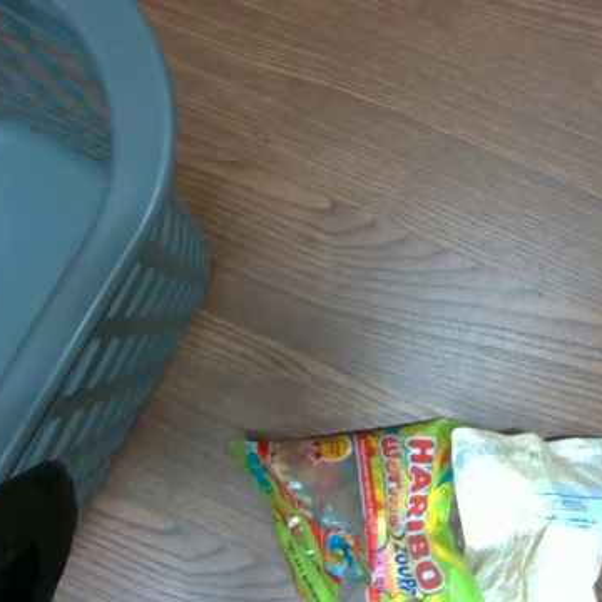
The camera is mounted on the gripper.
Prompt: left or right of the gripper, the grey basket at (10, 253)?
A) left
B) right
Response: A

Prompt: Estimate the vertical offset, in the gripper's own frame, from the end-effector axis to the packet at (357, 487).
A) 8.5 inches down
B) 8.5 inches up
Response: A

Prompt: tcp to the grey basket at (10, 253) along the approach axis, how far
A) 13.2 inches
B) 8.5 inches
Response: A

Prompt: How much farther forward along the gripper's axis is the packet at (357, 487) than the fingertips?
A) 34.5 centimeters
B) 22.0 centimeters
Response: B

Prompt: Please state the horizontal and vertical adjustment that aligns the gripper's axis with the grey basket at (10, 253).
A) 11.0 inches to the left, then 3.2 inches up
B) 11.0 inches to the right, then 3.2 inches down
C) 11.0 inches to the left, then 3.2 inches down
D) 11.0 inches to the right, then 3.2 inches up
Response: C

